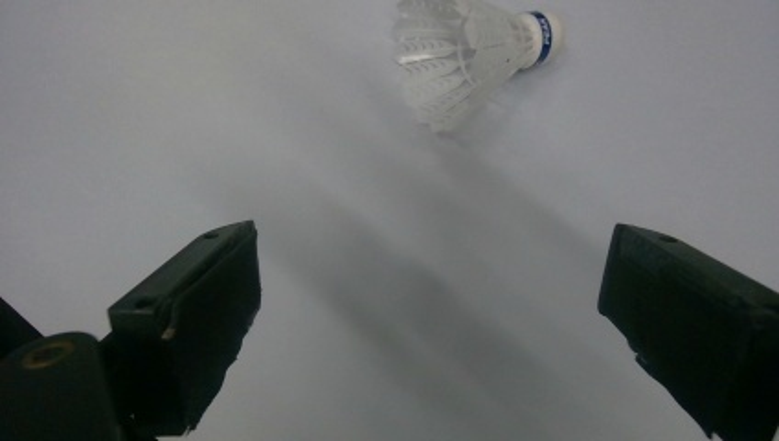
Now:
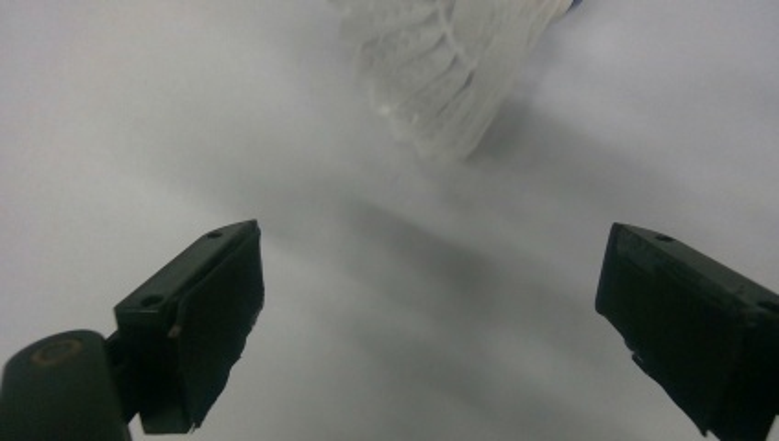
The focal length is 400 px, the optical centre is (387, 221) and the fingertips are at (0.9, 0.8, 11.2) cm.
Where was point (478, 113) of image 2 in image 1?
[468, 105]
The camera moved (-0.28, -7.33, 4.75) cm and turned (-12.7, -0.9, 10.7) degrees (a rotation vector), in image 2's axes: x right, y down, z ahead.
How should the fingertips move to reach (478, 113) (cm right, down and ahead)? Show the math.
In image 1: (468, 105)
Lens distortion: small
With the camera's turn undone = (468, 105) rotated by (12.7, 0.9, -10.7) degrees = (449, -15)
Parallax in y = -15 - 113 = -128 px
Pixels from centre = -15 - 221 = -236 px
Depth = (focal length * move down - pixels from centre * move ahead) / parallax = (400 * (-7.33) - (-236) * 4.75) / (-128) = (-2932 - (-1121)) / (-128) = -1811 / (-128) = 14.1 cm
Right of the camera = (x - centre x) * depth / focal length = (478 - 387) * 14.1 / 400 = 3.2 cm
Down from the camera = (y - centre y) * depth / focal length = (113 - 221) * 14.1 / 400 = -3.8 cm
From the fingertips = (right, down, depth) - fingertips = (3.2, -3.8, 14.1) - (0.9, 0.8, 11.2) = (2.3, -4.6, 2.9) cm
Between the fingers? no
